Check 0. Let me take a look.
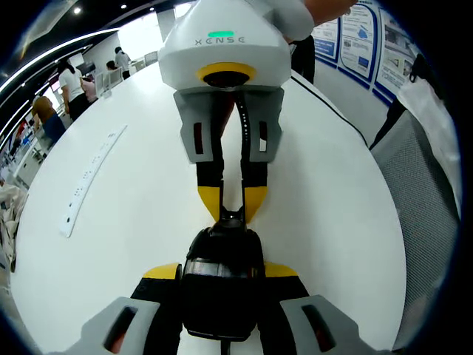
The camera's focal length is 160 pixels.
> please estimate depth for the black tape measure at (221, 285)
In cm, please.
6.5 cm
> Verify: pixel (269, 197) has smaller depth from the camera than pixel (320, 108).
Yep
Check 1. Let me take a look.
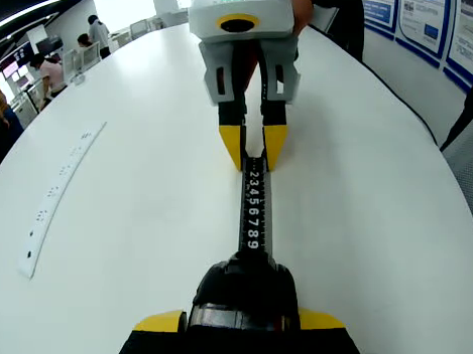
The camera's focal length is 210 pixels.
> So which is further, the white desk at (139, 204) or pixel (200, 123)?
Pixel (200, 123)
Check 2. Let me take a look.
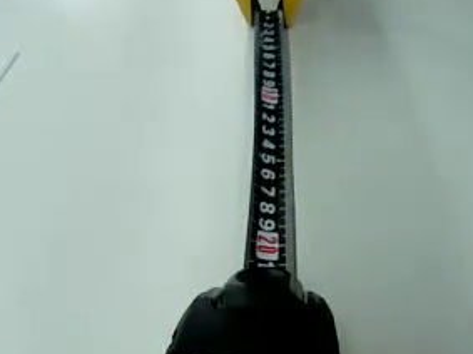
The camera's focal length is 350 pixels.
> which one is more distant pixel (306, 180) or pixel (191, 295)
Pixel (306, 180)
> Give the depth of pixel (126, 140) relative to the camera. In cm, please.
22.4 cm
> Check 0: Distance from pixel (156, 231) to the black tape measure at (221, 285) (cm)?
12.8 cm
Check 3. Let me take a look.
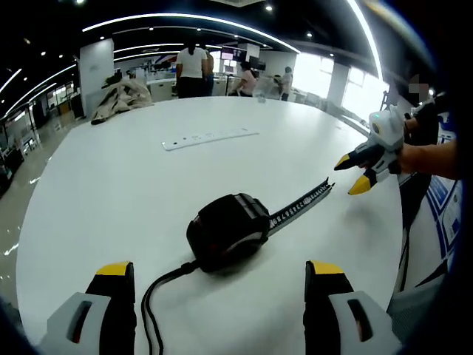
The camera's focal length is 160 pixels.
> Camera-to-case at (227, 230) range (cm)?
12.3 cm
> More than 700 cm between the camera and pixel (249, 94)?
Nope
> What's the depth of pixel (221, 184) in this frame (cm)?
28.1 cm
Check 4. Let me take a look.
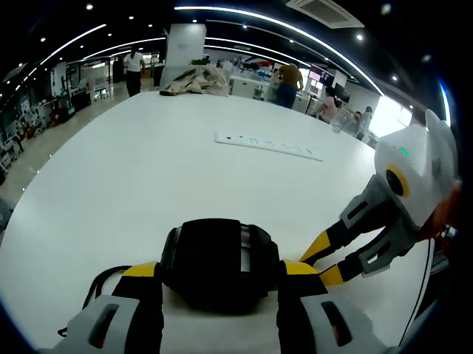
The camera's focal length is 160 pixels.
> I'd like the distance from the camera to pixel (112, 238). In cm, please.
14.0 cm
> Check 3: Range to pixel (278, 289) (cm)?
15.4 cm
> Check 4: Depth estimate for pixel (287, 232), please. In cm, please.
19.0 cm
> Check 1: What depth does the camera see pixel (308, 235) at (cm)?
16.5 cm
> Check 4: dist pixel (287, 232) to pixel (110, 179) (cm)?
27.7 cm
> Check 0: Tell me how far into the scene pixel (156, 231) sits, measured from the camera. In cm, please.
16.5 cm
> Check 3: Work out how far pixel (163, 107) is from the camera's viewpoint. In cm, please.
64.7 cm
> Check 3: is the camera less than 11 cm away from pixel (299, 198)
Nope
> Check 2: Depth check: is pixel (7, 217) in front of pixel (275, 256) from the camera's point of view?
Nope
